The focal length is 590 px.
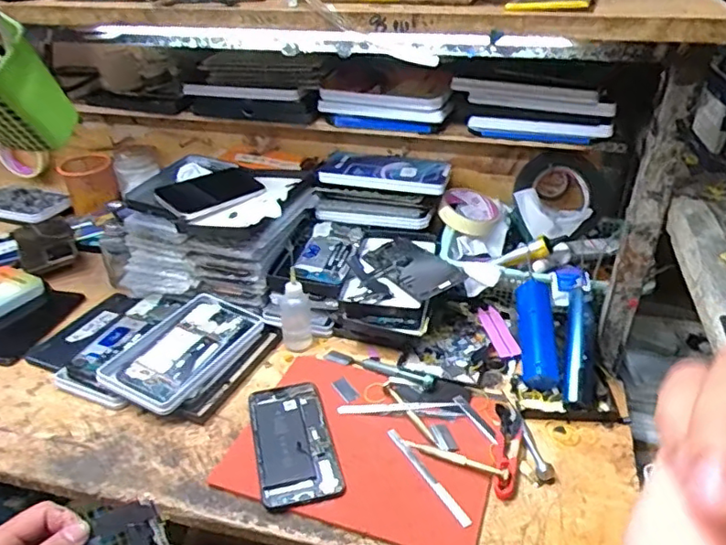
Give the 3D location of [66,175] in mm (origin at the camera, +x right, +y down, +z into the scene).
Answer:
(-472, -155, 937)

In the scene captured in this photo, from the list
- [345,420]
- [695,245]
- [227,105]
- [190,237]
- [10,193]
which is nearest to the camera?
[695,245]

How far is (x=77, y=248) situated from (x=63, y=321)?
18.1 cm

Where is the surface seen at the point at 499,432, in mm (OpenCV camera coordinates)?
(141, 165, 605)

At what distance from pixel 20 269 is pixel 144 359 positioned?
0.999 feet

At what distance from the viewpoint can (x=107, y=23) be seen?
1.779ft

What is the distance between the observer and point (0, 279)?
78.7cm

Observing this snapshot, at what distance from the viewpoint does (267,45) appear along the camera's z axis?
0.570m

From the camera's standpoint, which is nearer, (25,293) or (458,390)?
(458,390)

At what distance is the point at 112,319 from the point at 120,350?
0.087 metres

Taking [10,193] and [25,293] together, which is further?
[10,193]

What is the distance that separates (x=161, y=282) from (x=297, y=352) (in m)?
0.196

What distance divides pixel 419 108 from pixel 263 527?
0.529 meters

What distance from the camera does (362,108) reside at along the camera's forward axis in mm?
797

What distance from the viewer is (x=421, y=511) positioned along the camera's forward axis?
0.527m

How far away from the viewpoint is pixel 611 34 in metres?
0.459

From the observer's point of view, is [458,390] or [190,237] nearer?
[458,390]

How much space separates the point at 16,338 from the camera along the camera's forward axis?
0.717 meters

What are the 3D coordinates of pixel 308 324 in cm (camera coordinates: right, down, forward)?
(-6.8, 6.5, 74.0)

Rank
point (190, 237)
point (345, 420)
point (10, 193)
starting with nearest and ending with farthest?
1. point (345, 420)
2. point (190, 237)
3. point (10, 193)

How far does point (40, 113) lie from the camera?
0.580m

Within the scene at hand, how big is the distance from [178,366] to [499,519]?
14.24 inches

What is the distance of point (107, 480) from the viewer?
0.551m
